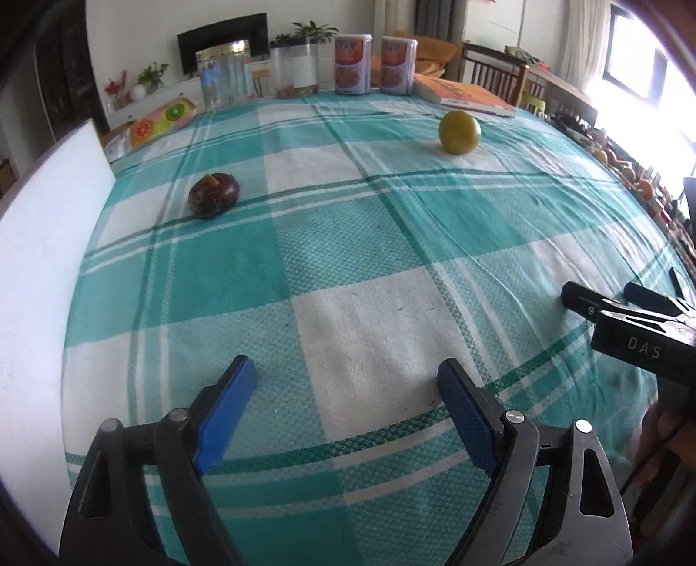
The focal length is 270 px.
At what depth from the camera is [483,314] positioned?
0.428 ft

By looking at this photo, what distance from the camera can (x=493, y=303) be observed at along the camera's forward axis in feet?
0.44

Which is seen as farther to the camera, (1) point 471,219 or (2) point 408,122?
(2) point 408,122

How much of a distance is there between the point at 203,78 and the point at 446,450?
0.52 m

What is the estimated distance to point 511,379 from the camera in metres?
0.11

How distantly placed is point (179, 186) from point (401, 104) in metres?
0.35

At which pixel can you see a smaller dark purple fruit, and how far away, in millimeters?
[214,195], 165 millimeters

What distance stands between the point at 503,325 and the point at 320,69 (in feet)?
1.58

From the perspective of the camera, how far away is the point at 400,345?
0.12m

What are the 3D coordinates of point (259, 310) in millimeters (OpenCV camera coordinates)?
(-43, 11, 132)

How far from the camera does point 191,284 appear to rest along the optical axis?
140 mm

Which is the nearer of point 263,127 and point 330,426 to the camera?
point 330,426

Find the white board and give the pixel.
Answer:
(38, 283)

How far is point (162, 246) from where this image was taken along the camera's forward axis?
0.522 feet

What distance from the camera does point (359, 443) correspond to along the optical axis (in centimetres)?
9.5

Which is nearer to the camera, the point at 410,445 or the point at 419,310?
the point at 410,445

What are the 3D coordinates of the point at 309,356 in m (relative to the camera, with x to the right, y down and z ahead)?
(-0.016, 0.031, 0.118)

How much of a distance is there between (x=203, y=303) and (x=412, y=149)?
0.23m

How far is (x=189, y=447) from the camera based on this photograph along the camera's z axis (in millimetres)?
56
